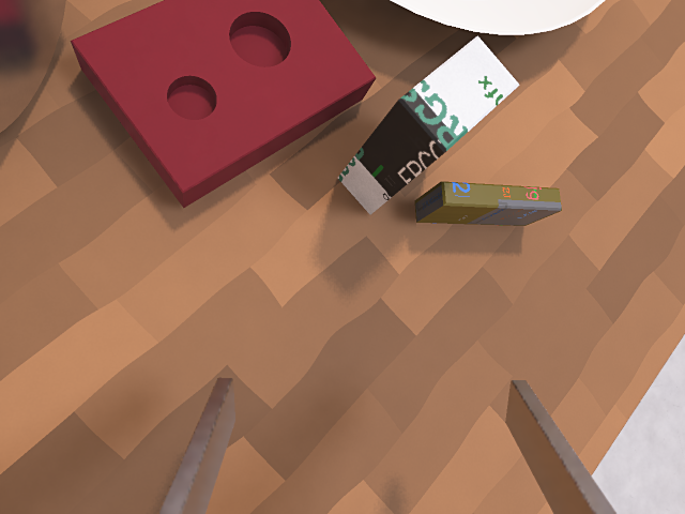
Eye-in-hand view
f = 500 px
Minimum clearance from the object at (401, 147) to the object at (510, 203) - 0.008 meters
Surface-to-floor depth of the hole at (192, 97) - 0.006 meters
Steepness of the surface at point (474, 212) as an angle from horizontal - 90 deg
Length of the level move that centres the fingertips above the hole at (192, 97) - 0.111 meters
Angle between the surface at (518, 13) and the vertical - 58 deg
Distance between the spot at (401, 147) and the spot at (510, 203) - 0.060 meters
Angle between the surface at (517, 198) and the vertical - 90 deg
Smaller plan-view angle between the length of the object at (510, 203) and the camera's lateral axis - 3 deg
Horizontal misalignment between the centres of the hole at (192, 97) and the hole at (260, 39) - 0.035 meters
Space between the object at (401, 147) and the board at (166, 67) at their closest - 0.019 meters
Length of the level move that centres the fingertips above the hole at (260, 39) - 0.129 meters
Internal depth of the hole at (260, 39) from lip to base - 0.008 meters
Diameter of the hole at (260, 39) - 0.023 meters
